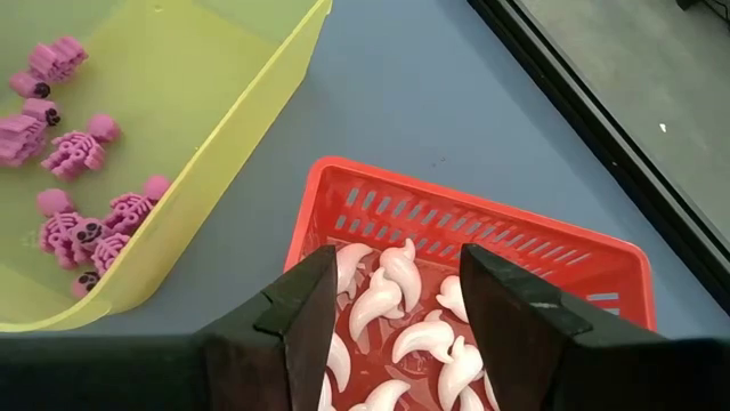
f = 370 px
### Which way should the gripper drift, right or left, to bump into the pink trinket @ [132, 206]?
left

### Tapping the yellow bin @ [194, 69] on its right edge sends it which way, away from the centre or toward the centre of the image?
away from the centre

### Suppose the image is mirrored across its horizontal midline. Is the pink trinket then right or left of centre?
left

